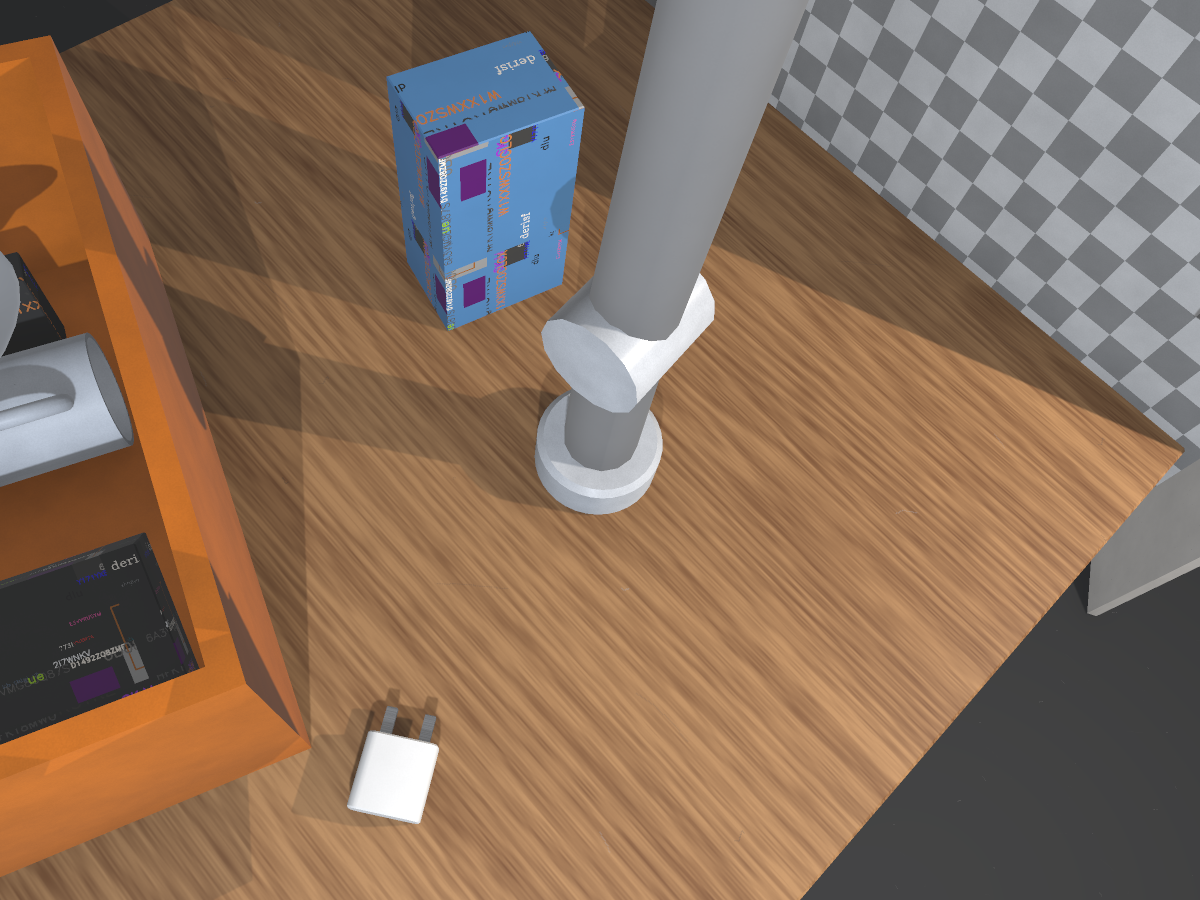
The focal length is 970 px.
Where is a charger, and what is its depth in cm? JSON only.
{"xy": [395, 772], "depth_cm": 52.6}
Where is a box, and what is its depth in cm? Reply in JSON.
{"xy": [485, 175], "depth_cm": 55.0}
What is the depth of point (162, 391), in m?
0.461
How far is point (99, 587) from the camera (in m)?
0.480
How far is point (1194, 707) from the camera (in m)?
1.388
